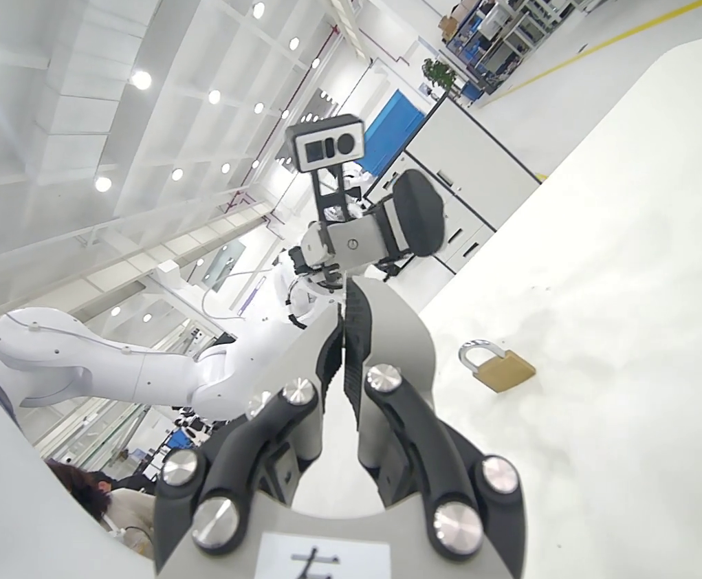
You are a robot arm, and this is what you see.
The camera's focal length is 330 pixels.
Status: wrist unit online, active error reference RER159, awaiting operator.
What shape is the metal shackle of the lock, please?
A curved U shape
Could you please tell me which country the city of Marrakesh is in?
Marrakesh is in Morocco.
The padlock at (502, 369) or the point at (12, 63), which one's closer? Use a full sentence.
Of the point at (12, 63) and the padlock at (502, 369), the shallower in depth is the padlock at (502, 369).
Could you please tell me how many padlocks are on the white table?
There is one padlock on the table.
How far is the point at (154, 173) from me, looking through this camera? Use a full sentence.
In camera coordinates, the point at (154, 173) has a depth of 4.23 m.
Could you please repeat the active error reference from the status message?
The active error reference is RER159.
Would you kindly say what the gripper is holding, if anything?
Nothing, it is empty
